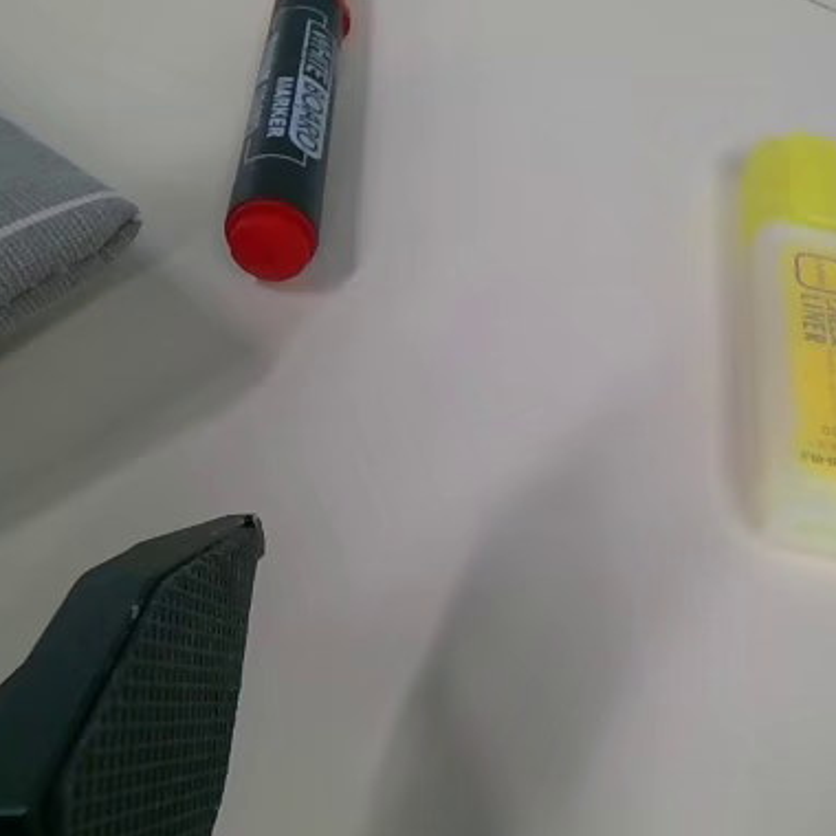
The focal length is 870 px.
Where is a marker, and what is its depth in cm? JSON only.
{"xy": [289, 115], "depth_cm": 18.3}
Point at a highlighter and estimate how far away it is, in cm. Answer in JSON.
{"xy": [815, 335], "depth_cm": 18.1}
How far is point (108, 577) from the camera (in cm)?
7.5
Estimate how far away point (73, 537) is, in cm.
14.4
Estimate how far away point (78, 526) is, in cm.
14.5
